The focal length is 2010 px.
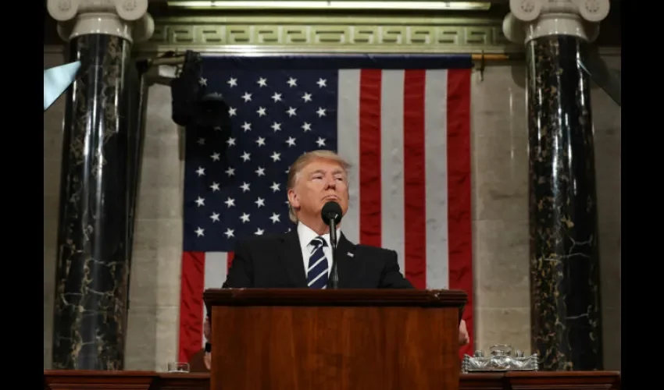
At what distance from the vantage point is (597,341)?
16000mm

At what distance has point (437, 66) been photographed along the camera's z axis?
18.5m

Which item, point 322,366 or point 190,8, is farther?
point 190,8

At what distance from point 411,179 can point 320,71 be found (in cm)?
134

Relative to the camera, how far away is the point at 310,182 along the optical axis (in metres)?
9.44

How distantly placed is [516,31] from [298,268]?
9.42 m

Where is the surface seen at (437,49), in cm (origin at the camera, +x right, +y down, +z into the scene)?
(98, -136, 1884)

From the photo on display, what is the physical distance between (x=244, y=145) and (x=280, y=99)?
561 mm

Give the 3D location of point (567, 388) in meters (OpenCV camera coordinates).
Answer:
(0.99, 0.81, 8.45)

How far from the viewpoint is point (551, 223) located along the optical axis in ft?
54.0

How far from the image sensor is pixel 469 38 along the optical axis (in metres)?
18.9

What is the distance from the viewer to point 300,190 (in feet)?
31.2

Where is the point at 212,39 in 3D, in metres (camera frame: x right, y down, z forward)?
(-1.12, -1.46, 18.83)

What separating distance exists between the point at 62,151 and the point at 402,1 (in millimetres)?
3636

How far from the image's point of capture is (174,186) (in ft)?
60.8

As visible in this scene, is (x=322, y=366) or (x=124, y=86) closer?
(x=322, y=366)

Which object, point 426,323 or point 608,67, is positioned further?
point 608,67

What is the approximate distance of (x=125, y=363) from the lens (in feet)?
58.5

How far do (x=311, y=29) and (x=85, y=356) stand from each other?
180 inches

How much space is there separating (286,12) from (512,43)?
7.04 feet

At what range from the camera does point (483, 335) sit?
705 inches
